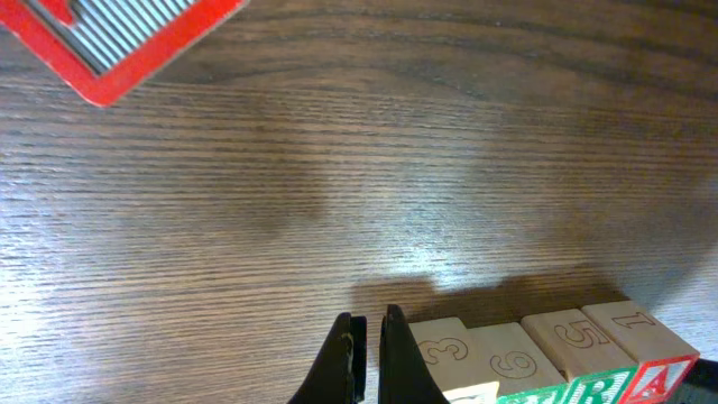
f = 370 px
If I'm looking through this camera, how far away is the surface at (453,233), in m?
Approx. 0.125 m
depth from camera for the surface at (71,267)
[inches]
Approx. 3.9 in
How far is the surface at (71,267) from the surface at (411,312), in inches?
Approx. 4.3 in
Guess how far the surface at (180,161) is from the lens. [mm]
Approx. 93 mm
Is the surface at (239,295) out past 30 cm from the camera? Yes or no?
No
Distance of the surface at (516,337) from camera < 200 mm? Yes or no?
Yes
